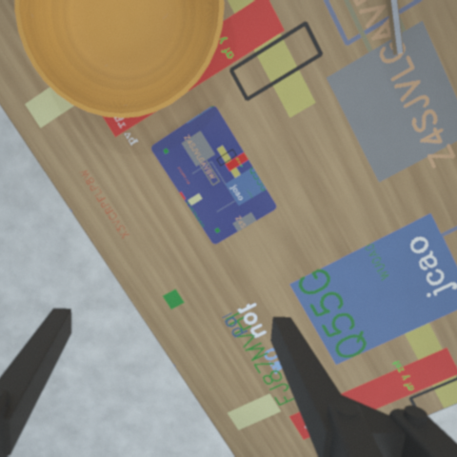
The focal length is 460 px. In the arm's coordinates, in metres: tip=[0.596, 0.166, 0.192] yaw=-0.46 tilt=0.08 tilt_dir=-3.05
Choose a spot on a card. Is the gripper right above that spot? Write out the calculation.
Card: at (213, 175)
Where the gripper would land: (193, 203)
Error right in the image ≈ 0.013 m
Error up in the image ≈ 0.020 m
Image right, in the arm's axes = (cos(yaw), sin(yaw)) = (cos(-0.46), sin(-0.46)) = (0.896, -0.444)
Image up, in the arm's axes = (-sin(yaw), cos(yaw)) = (0.444, 0.896)
Move = error right × image right + error up × image up = 0.013 × (0.896, -0.444) + 0.020 × (0.444, 0.896) = (0.021, 0.012) m
New position = tip + move = (0.596, 0.166) + (0.021, 0.012) = (0.617, 0.178) m
Length of the move = √(0.021² + 0.012²) = 0.024 m
Lined up (within 0.02 m)? 0.024 ≥ 0.02, so no
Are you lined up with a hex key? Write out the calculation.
Hex key: at (395, 27)
Where the gripper would land: (193, 203)
Error right in the image ≈ 0.122 m
Error up in the image ≈ 0.119 m
Image right, in the arm's axes = (cos(yaw), sin(yaw)) = (cos(-0.46), sin(-0.46)) = (0.896, -0.444)
Image up, in the arm's axes = (-sin(yaw), cos(yaw)) = (0.444, 0.896)
Move = error right × image right + error up × image up = 0.122 × (0.896, -0.444) + 0.119 × (0.444, 0.896) = (0.162, 0.052) m
New position = tip + move = (0.596, 0.166) + (0.162, 0.052) = (0.758, 0.218) m
Length of the move = √(0.162² + 0.052²) = 0.170 m
Lined up (within 0.02 m)? 0.170 ≥ 0.02, so no
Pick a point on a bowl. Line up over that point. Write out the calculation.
Bowl: at (120, 49)
Where the gripper would land: (193, 203)
Error right in the image ≈ -0.053 m
Error up in the image ≈ 0.102 m
Image right, in the arm's axes = (cos(yaw), sin(yaw)) = (cos(-0.46), sin(-0.46)) = (0.896, -0.444)
Image up, in the arm's axes = (-sin(yaw), cos(yaw)) = (0.444, 0.896)
Move = error right × image right + error up × image up = -0.053 × (0.896, -0.444) + 0.102 × (0.444, 0.896) = (-0.002, 0.115) m
New position = tip + move = (0.596, 0.166) + (-0.002, 0.115) = (0.594, 0.281) m
Length of the move = √((-0.002)² + 0.115²) = 0.115 m
Already lined up (within 0.02 m)? 0.115 ≥ 0.02, so no
